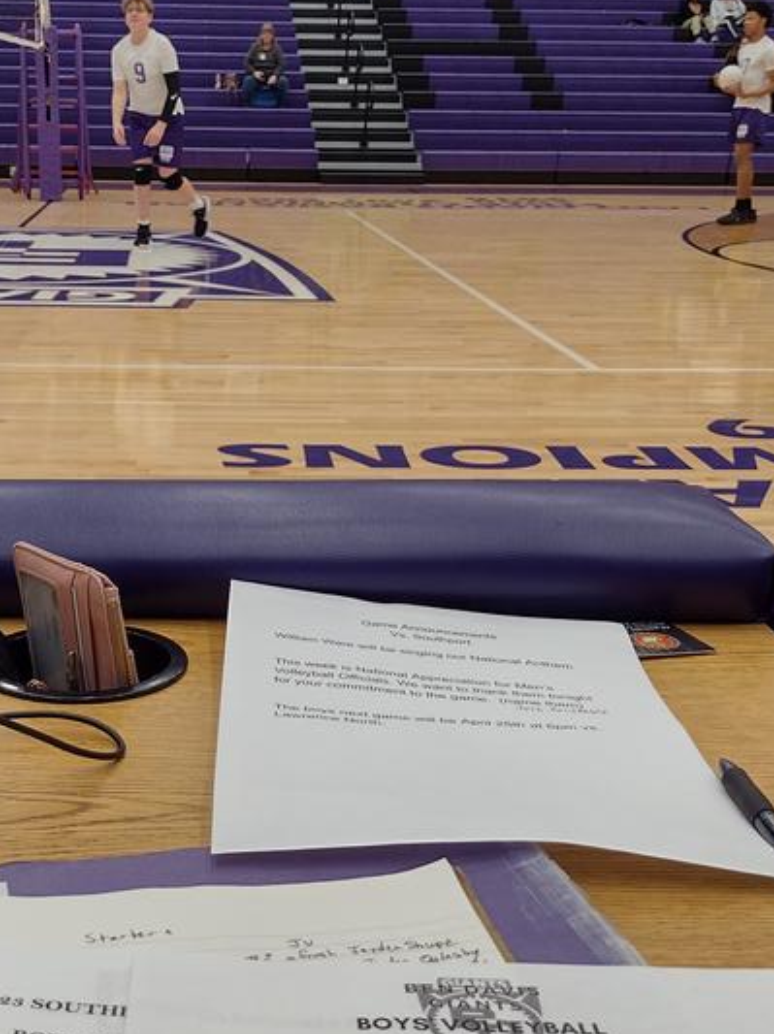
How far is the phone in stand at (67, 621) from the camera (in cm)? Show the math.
Edge pixels: (50, 552), (77, 698)
Actual size ≈ 9.1 cm
Size in the image = √((77 - 50)² + (698 - 552)²) = 148 px
Focal length ≈ 1400 px
Depth = focal length · actual size / size in the image = 1400 · 9.1 / 148 = 86.1 cm
